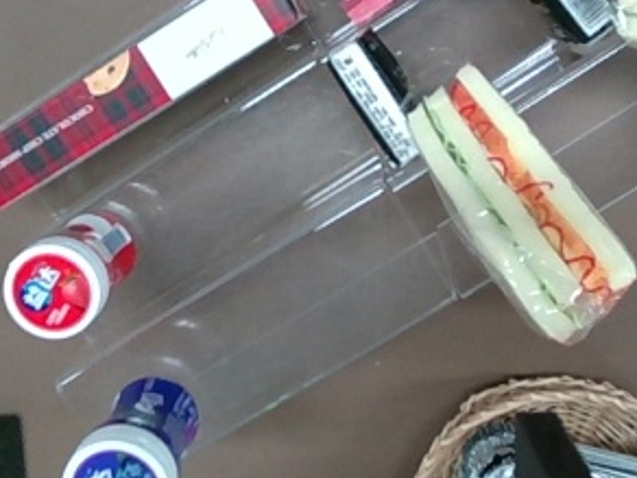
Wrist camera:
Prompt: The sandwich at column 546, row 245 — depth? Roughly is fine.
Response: 38 cm.

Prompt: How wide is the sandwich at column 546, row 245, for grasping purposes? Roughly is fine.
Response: 6 cm.

